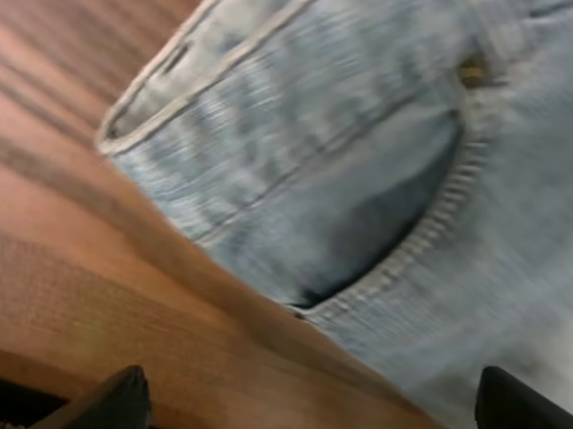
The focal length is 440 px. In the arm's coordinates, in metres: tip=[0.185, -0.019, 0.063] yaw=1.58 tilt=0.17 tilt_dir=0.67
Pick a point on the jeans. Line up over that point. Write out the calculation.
Jeans: pixel (493, 222)
Going straight down, the gripper lands at: (293, 216)
Gap right in the picture ≈ 0.078 m
Gap up in the picture ≈ -0.009 m
Picture right, in the arm's axes = (cos(yaw), sin(yaw)) = (cos(1.58), sin(1.58)) = (-0.009, 1.000)
Picture up, in the arm's axes = (-sin(yaw), cos(yaw)) = (-1.000, -0.009)
Move = gap right × picture right + gap up × picture up = 0.078 × (-0.009, 1.000) + (-0.009) × (-1.000, -0.009) = (0.008, 0.078) m
New position = tip + move = (0.185, -0.019) + (0.008, 0.078) = (0.193, 0.059) m
Distance to move = √(0.008² + 0.078²) = 0.078 m
Lined up already (within 0.02 m)? 0.078 ≥ 0.02, so no
